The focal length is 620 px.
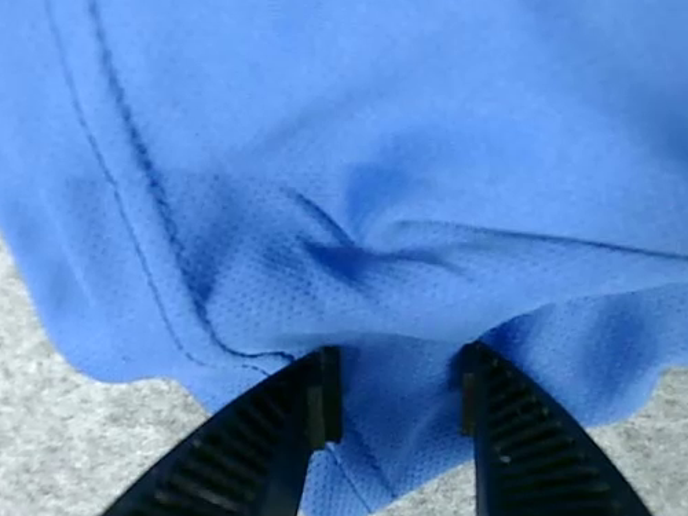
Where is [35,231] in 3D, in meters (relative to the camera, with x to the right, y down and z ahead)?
(-0.056, -0.005, 0.117)

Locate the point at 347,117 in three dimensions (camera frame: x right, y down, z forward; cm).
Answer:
(0.1, -2.3, 10.2)

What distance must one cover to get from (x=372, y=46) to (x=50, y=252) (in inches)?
2.74

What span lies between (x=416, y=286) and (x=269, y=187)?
31 millimetres

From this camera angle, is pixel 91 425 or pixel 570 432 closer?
pixel 570 432

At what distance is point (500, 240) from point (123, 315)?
0.069m

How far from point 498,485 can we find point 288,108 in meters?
0.066

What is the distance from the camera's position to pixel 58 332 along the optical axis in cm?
12.3

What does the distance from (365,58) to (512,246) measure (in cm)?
3.9

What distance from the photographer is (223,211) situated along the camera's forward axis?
11.2 cm

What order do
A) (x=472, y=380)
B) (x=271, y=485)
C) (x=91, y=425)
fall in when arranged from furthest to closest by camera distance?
(x=91, y=425) > (x=472, y=380) > (x=271, y=485)

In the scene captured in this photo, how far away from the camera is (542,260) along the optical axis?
0.104 metres

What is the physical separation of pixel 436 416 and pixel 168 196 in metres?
0.068

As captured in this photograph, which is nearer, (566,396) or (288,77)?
(288,77)

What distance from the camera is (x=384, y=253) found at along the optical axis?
0.111m

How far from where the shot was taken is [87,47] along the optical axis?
10.1cm

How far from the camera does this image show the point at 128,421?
0.486 ft

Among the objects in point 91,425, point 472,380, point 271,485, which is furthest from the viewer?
point 91,425

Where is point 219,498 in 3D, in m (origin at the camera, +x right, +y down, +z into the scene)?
(-0.018, 0.034, 0.089)

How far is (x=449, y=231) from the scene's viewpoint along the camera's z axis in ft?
0.350

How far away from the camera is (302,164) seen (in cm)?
10.7

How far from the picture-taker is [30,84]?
0.346 ft
